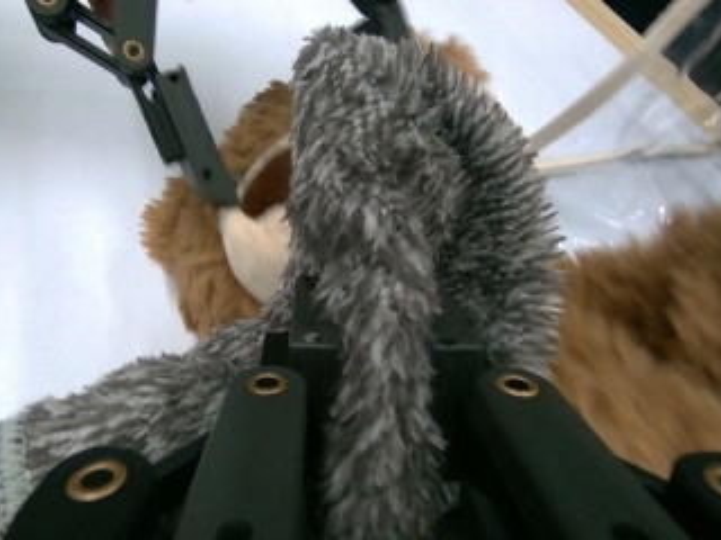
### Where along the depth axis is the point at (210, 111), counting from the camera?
around 28.9 centimeters

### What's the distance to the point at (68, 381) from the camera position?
around 18.4 centimeters

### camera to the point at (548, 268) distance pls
around 10.3 centimeters

